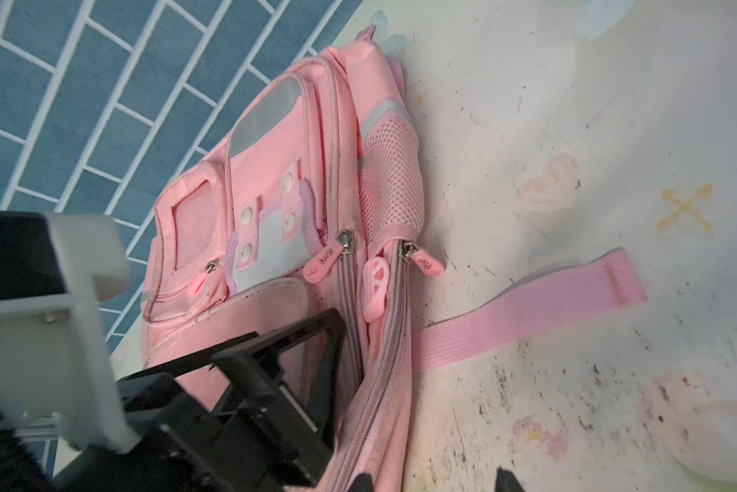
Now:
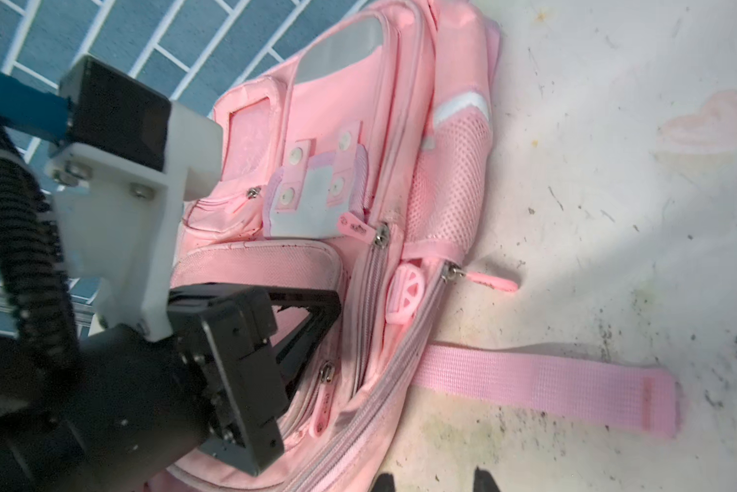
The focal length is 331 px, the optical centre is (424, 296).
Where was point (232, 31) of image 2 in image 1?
[157, 140]
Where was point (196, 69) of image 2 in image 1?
[128, 179]
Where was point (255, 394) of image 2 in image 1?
moved
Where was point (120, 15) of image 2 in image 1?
[45, 148]
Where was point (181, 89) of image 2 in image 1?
[116, 198]
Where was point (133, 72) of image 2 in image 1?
[65, 194]
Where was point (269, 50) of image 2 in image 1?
[196, 148]
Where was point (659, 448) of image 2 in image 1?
[552, 474]
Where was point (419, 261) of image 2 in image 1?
moved
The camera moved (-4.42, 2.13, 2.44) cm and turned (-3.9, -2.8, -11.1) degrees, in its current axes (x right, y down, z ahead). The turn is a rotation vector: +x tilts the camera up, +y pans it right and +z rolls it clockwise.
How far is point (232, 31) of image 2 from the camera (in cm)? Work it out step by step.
Same point in image 1: (157, 140)
Lens distortion: small, but non-square pixels can throw off triangulation
Depth ≈ 38.7 cm
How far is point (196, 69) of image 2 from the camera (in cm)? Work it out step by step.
Same point in image 1: (128, 179)
Lens distortion: small, but non-square pixels can throw off triangulation
Depth ≈ 41.1 cm
